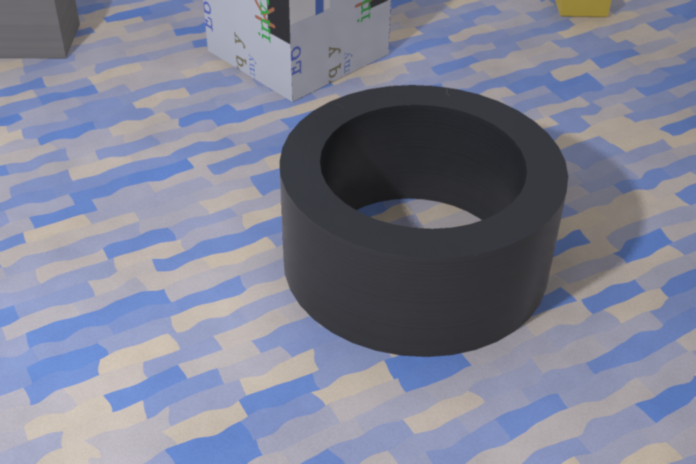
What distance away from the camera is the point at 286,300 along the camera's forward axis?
0.361m

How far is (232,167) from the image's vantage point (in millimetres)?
424

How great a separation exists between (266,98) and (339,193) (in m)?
0.101

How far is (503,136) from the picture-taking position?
0.366m

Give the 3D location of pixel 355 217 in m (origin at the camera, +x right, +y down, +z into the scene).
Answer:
(0.003, -0.005, 0.324)

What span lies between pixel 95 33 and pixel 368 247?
0.272 m

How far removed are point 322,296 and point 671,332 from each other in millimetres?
130

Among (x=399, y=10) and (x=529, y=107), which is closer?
(x=529, y=107)

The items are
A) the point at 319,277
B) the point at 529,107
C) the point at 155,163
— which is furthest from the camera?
the point at 529,107

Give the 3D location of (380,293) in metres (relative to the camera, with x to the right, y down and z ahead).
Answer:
(0.011, 0.021, 0.323)

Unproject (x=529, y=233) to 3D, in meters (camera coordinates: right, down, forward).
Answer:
(0.061, 0.001, 0.319)

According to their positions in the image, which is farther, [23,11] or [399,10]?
[399,10]

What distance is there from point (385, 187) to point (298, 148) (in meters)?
0.061

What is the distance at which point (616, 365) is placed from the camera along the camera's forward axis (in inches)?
13.33

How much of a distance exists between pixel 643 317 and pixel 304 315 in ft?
0.418

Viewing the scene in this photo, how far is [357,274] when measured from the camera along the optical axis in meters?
0.322

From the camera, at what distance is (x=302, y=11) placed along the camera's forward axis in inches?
17.25

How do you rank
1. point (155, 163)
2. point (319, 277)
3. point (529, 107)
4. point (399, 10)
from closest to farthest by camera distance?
point (319, 277)
point (155, 163)
point (529, 107)
point (399, 10)

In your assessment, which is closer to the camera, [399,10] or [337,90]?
[337,90]

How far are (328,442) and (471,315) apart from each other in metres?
0.066

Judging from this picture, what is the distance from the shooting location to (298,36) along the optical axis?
0.444 m

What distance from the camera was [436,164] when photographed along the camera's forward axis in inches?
15.55

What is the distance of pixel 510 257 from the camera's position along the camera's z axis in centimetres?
31.9
